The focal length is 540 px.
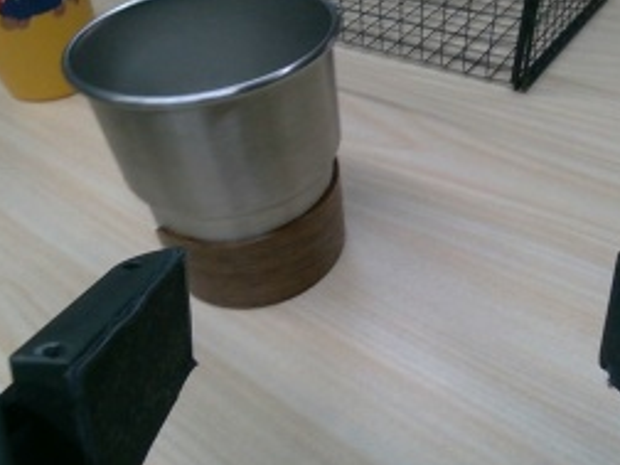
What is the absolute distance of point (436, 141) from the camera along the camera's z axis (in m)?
0.24

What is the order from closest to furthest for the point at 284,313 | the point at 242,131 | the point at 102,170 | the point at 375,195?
the point at 242,131 → the point at 284,313 → the point at 375,195 → the point at 102,170

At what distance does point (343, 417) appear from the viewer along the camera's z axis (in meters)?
0.15

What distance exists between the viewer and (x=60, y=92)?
0.31m

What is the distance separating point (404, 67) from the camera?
29.7 cm

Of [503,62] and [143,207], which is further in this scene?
[503,62]

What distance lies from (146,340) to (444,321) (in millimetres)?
116

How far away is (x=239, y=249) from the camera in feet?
0.55

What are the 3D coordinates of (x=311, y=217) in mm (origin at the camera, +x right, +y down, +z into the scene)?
(1, -5, 172)

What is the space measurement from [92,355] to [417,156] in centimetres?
19.3

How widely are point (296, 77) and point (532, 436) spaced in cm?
11.4

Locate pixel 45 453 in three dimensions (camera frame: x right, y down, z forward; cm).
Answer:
(-3.2, 2.7, 6.6)

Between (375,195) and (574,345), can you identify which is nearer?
(574,345)

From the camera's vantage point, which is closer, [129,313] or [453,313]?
[129,313]

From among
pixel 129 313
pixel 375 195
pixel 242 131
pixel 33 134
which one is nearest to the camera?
pixel 129 313

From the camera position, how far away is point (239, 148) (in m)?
0.14

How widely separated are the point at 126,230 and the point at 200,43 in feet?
0.28

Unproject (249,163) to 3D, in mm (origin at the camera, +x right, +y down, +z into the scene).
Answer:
(-16, -18, 145)

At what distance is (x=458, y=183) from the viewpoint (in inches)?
8.69

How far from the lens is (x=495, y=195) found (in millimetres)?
212

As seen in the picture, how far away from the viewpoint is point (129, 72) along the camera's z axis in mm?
172

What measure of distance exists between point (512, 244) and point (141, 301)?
0.495ft

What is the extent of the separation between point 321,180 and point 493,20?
0.23 m
